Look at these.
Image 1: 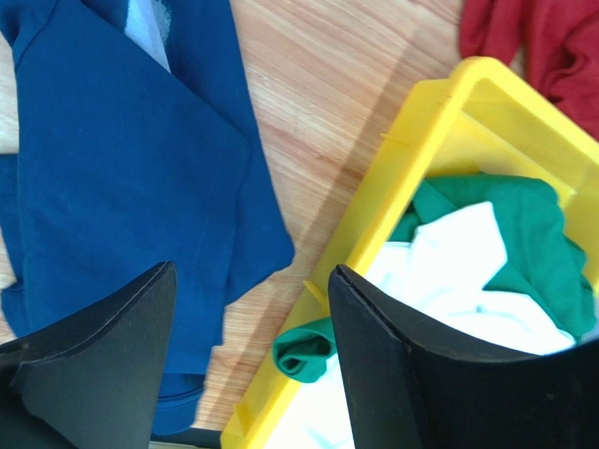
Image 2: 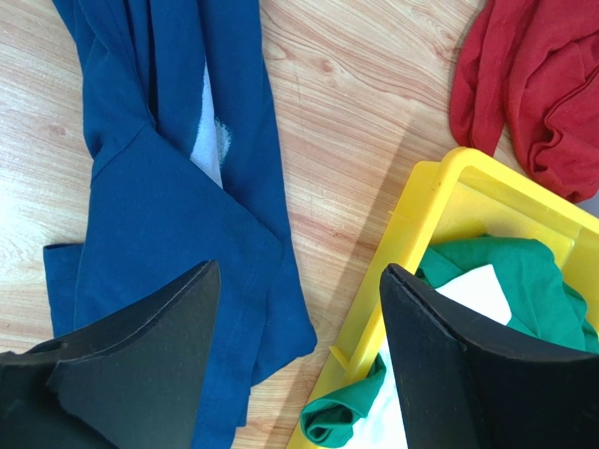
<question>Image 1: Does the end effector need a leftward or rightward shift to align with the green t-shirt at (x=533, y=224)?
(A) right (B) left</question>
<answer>(A) right</answer>
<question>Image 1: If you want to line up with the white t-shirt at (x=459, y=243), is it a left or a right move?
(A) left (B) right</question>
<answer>(B) right</answer>
